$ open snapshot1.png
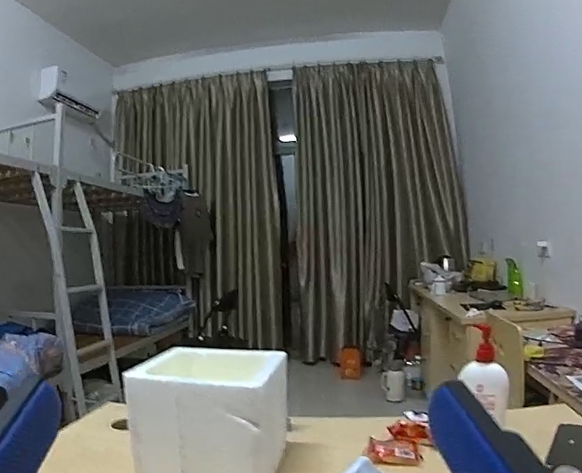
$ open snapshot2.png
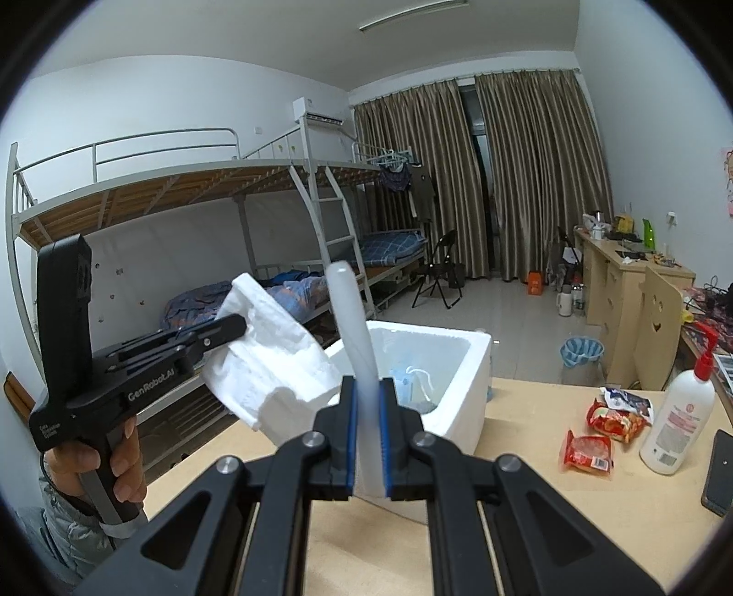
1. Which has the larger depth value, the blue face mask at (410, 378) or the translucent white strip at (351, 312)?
blue face mask
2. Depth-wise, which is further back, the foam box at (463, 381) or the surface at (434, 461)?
foam box at (463, 381)
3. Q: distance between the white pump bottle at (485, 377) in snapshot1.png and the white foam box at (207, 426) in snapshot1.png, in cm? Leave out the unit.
35.1
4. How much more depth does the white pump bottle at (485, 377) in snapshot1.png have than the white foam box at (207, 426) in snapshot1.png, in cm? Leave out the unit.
6.8
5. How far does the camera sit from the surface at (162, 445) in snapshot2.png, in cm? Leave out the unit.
116.0
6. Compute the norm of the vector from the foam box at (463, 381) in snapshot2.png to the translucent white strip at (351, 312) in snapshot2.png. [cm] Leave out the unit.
14.5
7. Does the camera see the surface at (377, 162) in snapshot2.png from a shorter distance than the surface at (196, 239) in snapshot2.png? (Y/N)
N
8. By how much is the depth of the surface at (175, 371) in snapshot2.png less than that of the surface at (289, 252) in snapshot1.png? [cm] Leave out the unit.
379.9
